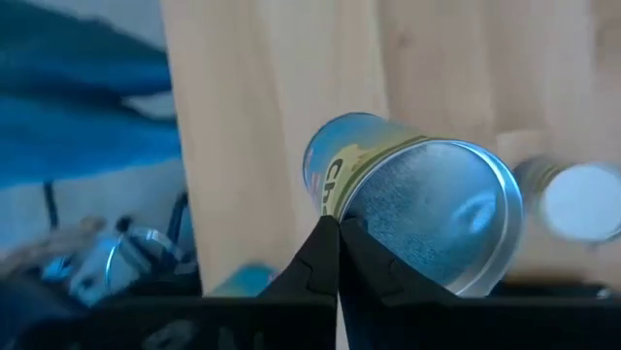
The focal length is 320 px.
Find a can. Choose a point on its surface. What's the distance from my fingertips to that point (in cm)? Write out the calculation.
Where the fingertips would meet: pixel (340, 228), depth ≈ 10.9 cm
Can: pixel (570, 190), depth ≈ 25.6 cm
Ahead = object depth − fingertip depth = 25.6 − 10.9 = 14.7 cm
Right of the fingertips ≈ 20.1 cm
Down from the fingertips ≈ -0.5 cm
Straight-line distance = √(ahead² + right² + down²) = √(14.7² + 20.1² + (-0.5)²) = 24.9 cm
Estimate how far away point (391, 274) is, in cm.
6.5
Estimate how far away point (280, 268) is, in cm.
28.8
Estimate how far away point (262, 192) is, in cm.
28.3
